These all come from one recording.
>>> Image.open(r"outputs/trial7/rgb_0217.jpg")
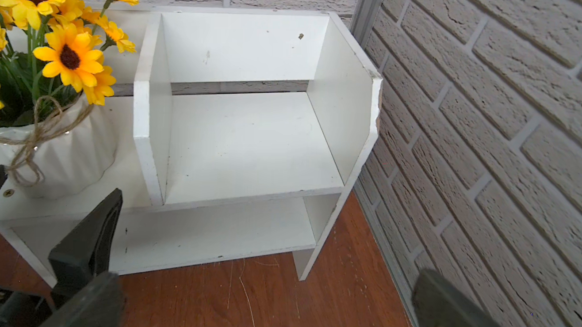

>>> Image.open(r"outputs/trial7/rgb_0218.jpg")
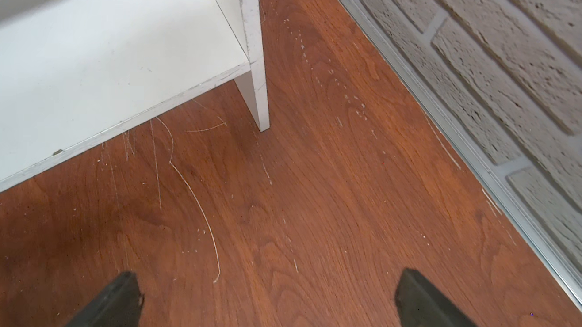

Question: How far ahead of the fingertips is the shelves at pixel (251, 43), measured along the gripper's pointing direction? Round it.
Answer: ~12 centimetres

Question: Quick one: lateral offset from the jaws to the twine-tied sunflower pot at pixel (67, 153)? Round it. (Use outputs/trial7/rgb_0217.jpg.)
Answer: left by 17 centimetres

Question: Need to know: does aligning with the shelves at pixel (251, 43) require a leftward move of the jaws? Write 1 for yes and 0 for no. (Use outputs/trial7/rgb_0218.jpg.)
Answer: 1

